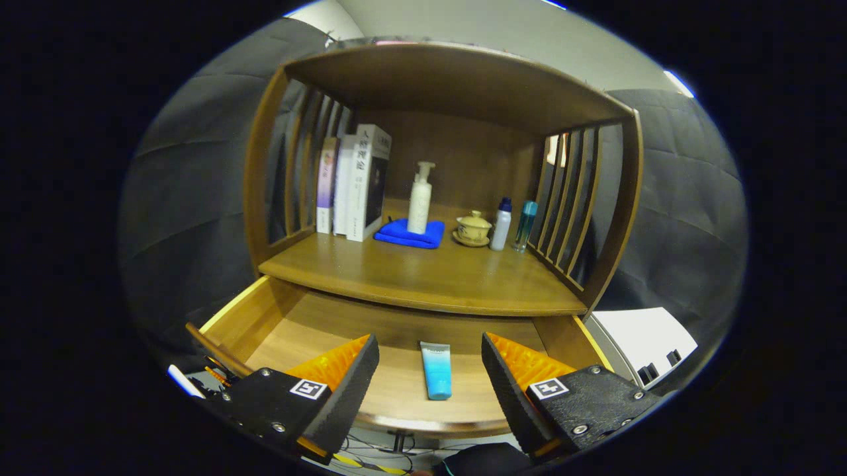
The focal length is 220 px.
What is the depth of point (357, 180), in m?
0.379
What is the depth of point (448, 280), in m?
0.329
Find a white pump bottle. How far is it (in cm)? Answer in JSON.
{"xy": [421, 187], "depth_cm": 45.1}
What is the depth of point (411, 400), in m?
0.211
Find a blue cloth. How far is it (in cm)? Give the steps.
Pixel: (392, 233)
Opposite edges: (378, 230), (442, 235)
Apparent size = sqrt((442 - 378)^2 + (235 - 230)^2) = 64 px
Physical size ≈ 14.1 cm
Distance = focal length * physical size / apparent size = 220 * 14.1 / 64 = 48.5 cm
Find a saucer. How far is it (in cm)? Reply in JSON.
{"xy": [468, 243], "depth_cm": 48.1}
